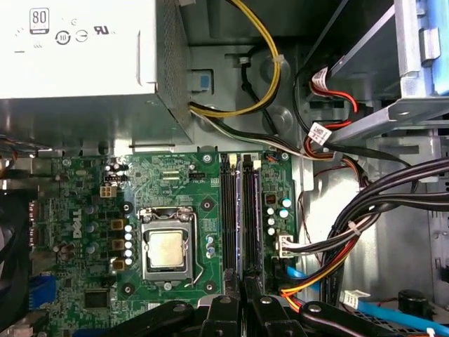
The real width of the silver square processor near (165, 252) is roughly 32 millimeters.
